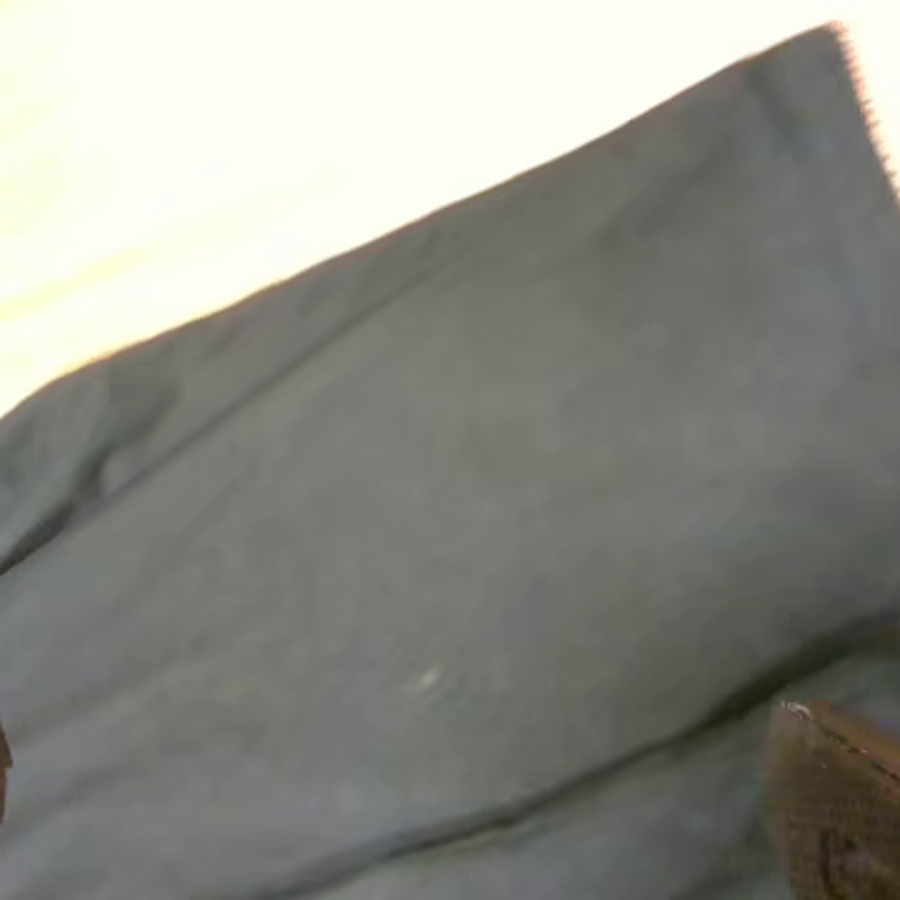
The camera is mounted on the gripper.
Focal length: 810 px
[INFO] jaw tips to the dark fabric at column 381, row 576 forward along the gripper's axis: 6.3 in
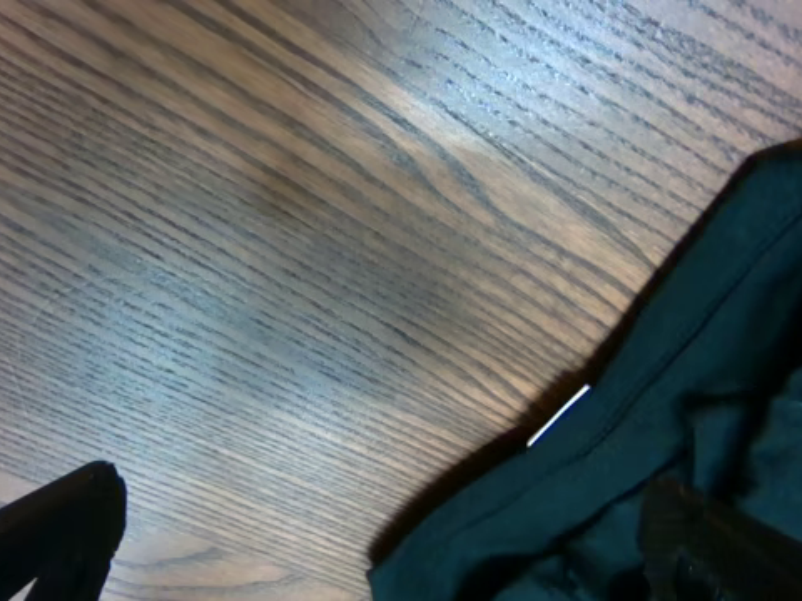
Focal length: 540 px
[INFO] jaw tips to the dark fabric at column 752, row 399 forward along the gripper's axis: 2.5 in
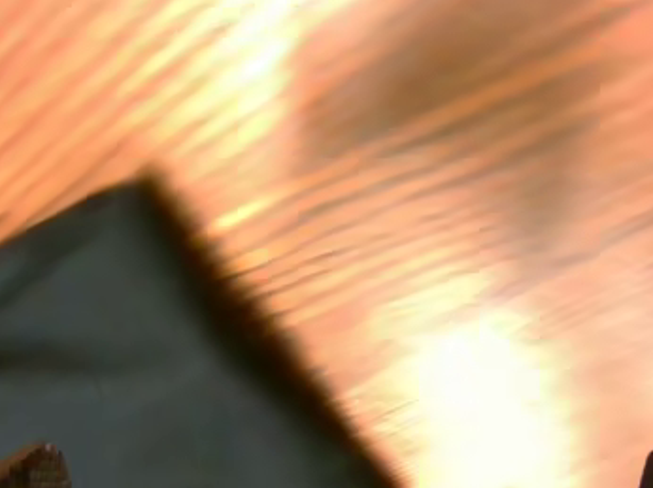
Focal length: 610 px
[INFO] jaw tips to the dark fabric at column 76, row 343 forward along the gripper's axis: 5.7 in
